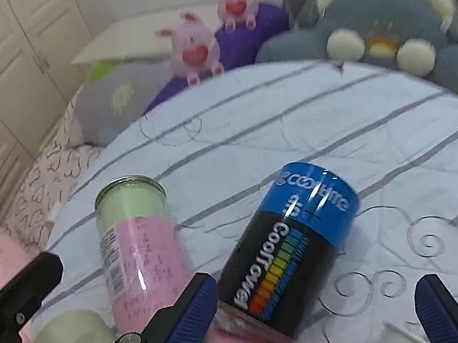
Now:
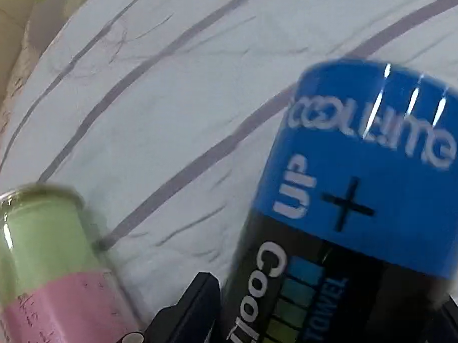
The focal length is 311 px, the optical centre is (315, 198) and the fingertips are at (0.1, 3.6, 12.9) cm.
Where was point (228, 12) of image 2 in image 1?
[260, 127]
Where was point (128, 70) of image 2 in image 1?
[202, 147]
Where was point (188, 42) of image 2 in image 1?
[238, 139]
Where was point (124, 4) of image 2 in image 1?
[199, 110]
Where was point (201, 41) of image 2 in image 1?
[245, 140]
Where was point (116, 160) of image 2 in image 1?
[190, 189]
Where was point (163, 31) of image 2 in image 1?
[224, 130]
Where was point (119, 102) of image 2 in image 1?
[195, 162]
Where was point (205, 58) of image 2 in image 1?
[247, 148]
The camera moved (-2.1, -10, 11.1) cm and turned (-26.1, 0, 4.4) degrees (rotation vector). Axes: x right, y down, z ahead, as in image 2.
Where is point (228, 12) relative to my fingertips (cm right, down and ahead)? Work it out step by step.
Match in image 1: (260, 127)
Lens distortion: too large to triangulate
Depth: about 13.8 cm
Right of the camera: about -4.6 cm
Down from the camera: about -9.9 cm
From the fingertips = (right, down, depth) - fingertips = (-4.6, -9.9, 13.8) - (0.1, 3.6, 12.9) = (-4.7, -13.5, 0.9) cm
Would closing now pinch that exact spot? no
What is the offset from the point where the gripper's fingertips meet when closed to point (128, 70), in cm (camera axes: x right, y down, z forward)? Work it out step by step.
Match in image 1: (202, 147)
Lens distortion: too large to triangulate
Depth: about 14.1 cm
Right of the camera: about -10.6 cm
Down from the camera: about -7.2 cm
From the fingertips = (right, down, depth) - fingertips = (-10.6, -7.2, 14.1) - (0.1, 3.6, 12.9) = (-10.7, -10.8, 1.2) cm
Would closing now pinch that exact spot? no
